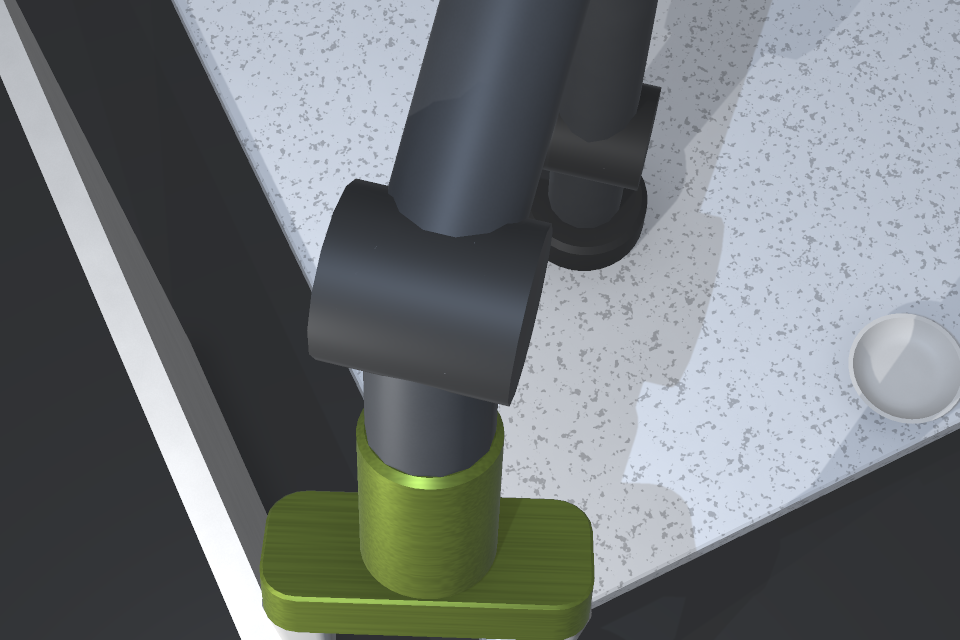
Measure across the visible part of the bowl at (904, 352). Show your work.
True size: about 7.4 cm
Endpoints: (904, 313), (904, 422)
Size in the image = 422 - 313 = 109 px
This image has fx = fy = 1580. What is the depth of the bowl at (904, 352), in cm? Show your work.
Depth = focal length * true size / size in the image = 1580 * 7.4 / 109 = 107.3 cm
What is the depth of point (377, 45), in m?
1.140
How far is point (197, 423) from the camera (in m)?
1.024
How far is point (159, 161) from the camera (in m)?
2.036
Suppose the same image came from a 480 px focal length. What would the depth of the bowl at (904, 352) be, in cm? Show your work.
Depth = focal length * true size / size in the image = 480 * 7.4 / 109 = 32.6 cm
